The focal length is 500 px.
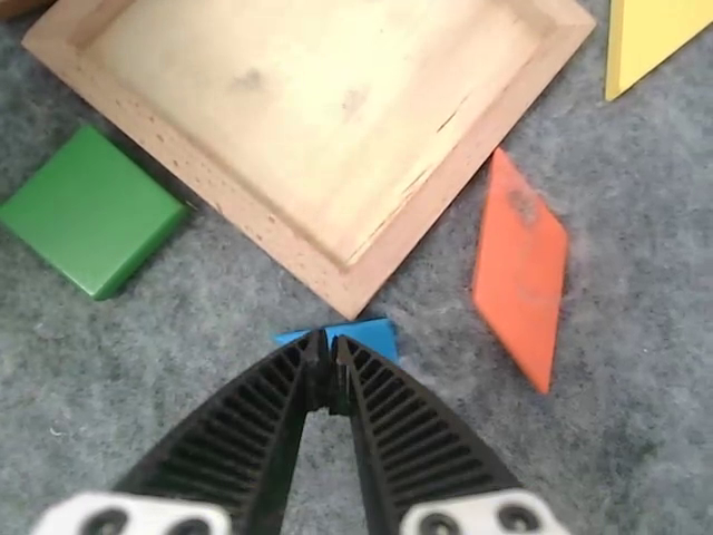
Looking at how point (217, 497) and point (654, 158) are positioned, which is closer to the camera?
point (217, 497)

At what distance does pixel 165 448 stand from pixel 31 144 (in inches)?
4.33

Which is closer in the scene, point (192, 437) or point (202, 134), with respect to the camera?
point (192, 437)

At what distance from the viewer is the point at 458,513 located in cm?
7.3

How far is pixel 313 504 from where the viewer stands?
0.483ft

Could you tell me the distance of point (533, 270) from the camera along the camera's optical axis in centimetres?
14.9

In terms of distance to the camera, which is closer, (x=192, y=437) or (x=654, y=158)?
(x=192, y=437)

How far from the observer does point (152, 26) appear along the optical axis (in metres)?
0.150

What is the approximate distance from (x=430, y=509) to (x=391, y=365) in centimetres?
4.2

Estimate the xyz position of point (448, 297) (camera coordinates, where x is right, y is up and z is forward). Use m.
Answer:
(0.025, -0.009, 0.155)

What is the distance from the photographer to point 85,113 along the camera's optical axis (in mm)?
148

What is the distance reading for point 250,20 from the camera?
0.154 m

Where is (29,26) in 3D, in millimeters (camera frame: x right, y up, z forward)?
(-102, 72, 149)

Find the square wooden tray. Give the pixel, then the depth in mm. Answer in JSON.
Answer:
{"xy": [223, 184], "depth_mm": 143}

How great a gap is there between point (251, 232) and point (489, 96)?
3.37 inches

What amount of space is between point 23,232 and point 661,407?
195 millimetres

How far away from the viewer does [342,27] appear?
0.515 feet

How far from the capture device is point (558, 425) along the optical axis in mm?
157
